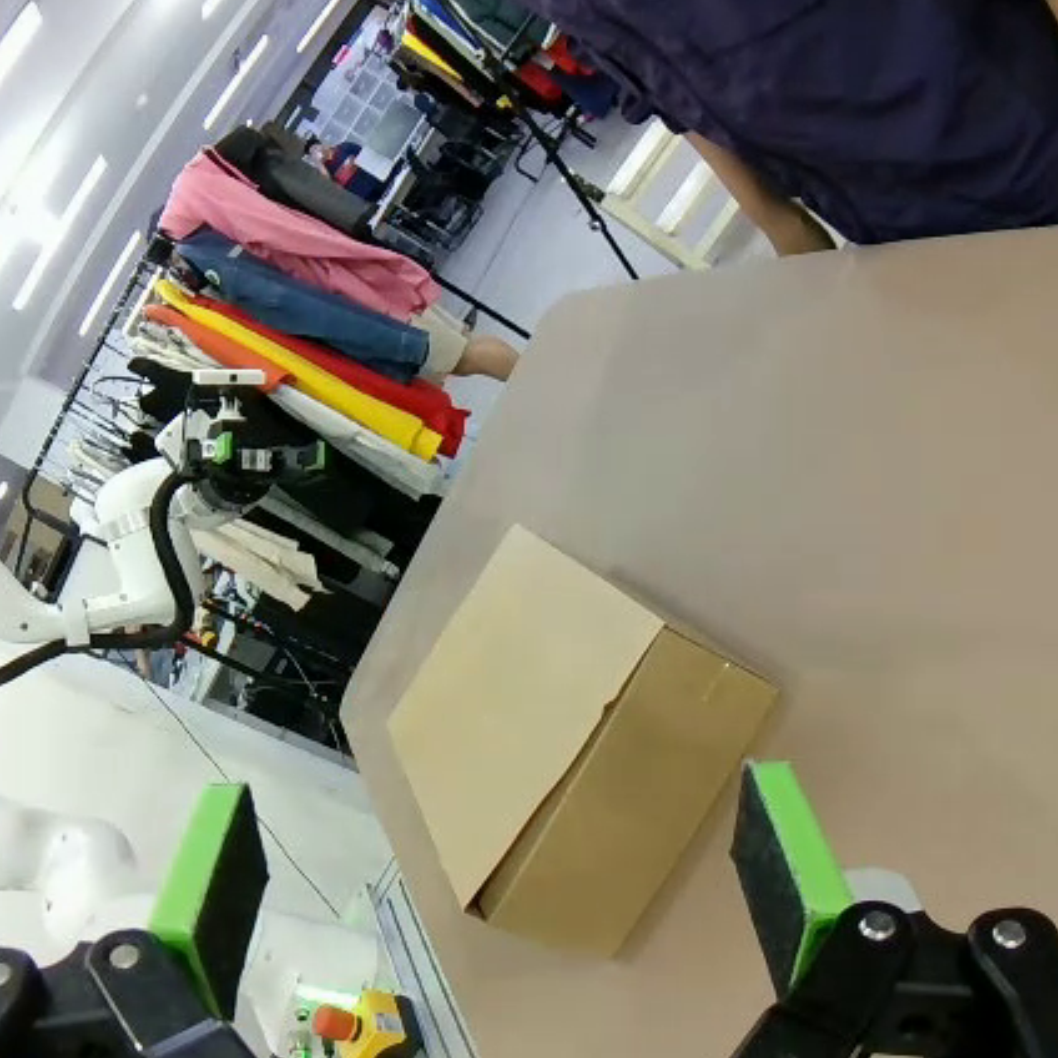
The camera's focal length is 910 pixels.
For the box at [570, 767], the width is 180 millimetres.
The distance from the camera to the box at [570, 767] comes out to 433 millimetres.
